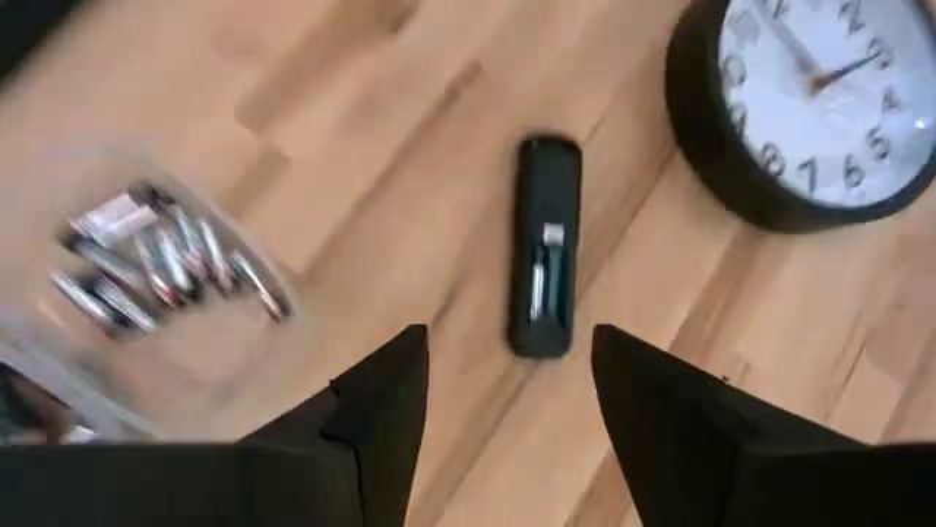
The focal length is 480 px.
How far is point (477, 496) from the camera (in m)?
0.30
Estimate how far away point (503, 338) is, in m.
0.33
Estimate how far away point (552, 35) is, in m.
0.37
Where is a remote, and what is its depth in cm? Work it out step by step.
Position in the image: (544, 248)
Edge pixels: (538, 359), (550, 135)
Span in pixels = √((550 - 538)² + (359 - 135)²) = 224 px
True span ≈ 15.0 cm
Depth = focal length · true span / span in pixels = 480 · 15.0 / 224 = 32.1 cm
